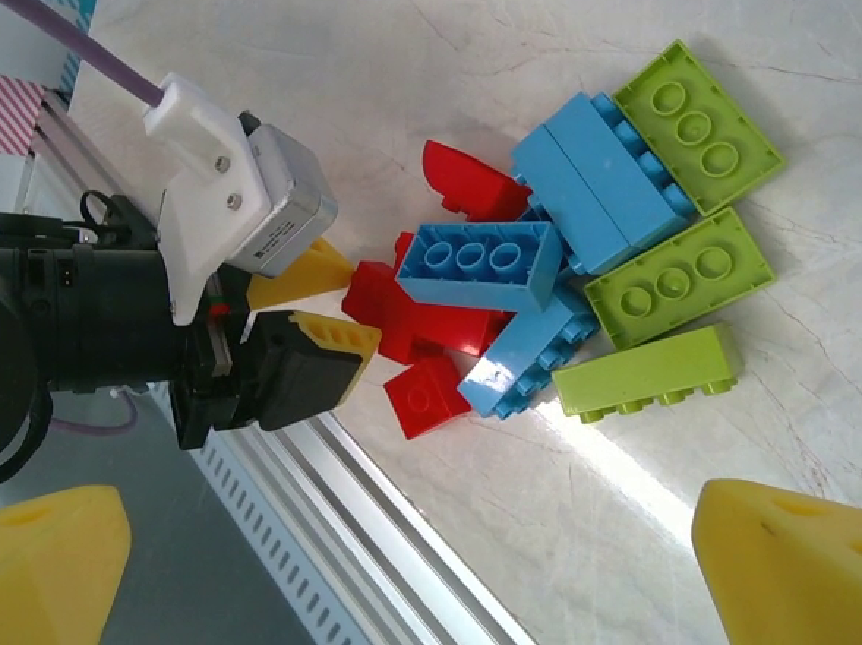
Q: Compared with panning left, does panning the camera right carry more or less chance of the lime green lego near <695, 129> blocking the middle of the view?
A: more
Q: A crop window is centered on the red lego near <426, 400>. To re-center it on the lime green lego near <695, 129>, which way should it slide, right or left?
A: right
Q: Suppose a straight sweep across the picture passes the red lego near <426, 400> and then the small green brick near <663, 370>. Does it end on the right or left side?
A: right
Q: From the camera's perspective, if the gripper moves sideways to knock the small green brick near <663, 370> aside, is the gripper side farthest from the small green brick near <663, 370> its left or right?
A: left
